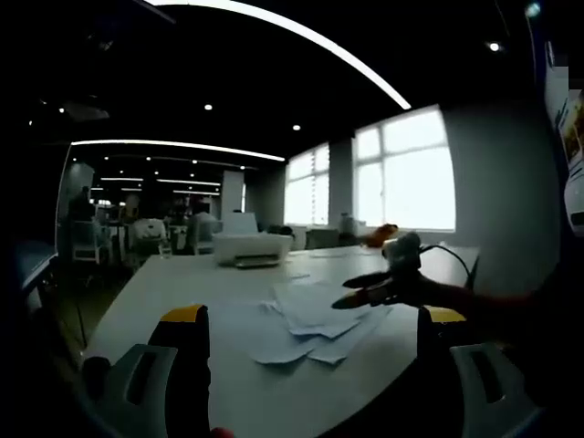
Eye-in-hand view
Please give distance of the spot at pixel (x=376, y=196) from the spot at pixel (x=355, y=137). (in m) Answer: Just about 1.21 m.
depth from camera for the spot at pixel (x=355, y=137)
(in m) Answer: Around 3.21 m.
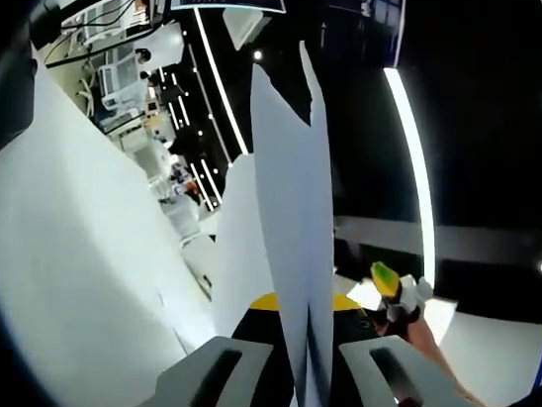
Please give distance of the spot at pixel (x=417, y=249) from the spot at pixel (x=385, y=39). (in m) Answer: Just about 2.64 m.
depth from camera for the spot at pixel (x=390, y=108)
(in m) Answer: Around 1.74 m.
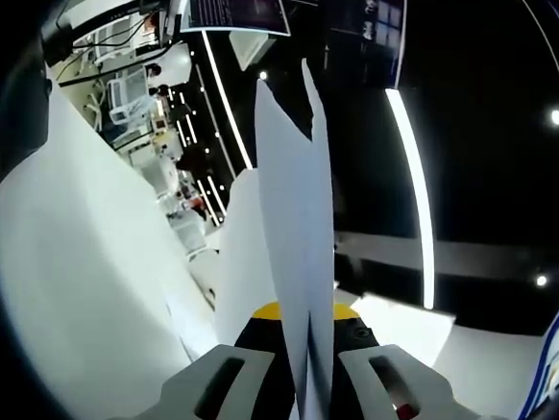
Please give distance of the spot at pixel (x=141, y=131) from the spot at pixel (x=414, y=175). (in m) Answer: Just about 3.77 m.
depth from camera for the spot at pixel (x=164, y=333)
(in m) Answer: Around 0.15 m.
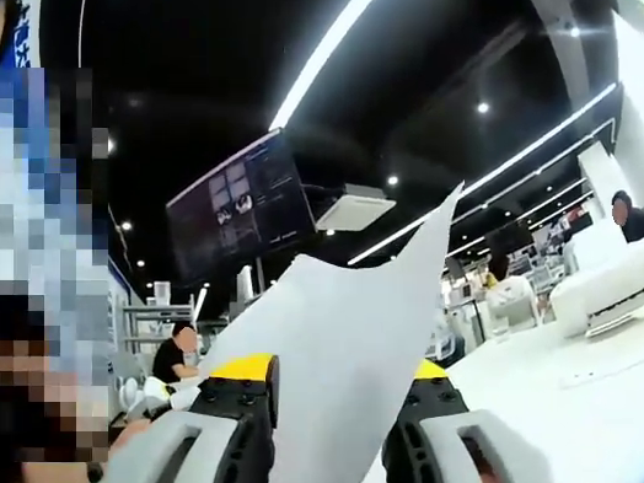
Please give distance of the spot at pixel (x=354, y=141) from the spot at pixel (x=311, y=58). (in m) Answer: Just about 1.45 m.
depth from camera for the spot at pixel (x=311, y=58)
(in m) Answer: Around 1.34 m.
